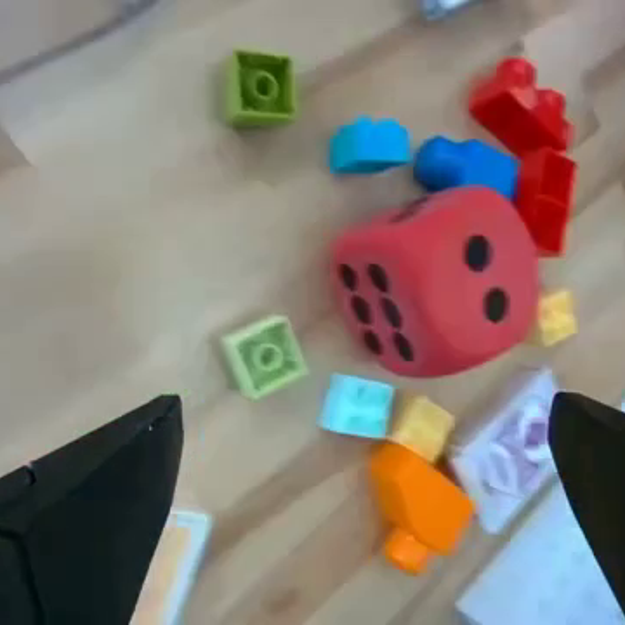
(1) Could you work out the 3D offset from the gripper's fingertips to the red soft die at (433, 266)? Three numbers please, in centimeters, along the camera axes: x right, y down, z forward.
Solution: (4.1, -4.2, 14.8)
